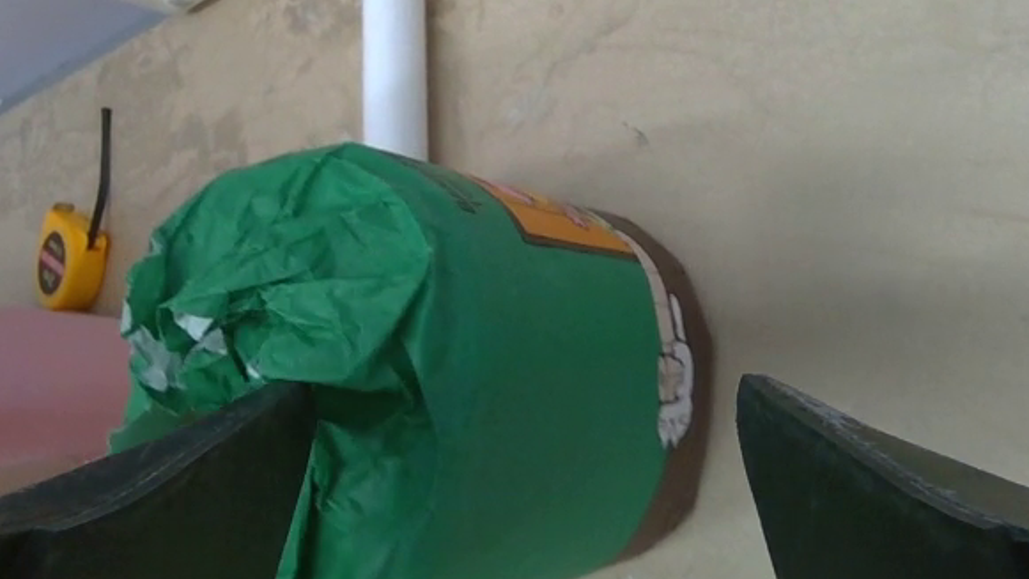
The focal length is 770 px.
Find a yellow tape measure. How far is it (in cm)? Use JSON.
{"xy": [71, 241], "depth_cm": 46.3}
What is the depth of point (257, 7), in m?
0.402
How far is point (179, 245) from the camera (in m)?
0.174
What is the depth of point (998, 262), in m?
0.192
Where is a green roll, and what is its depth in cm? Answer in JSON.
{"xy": [363, 273], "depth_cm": 14.9}
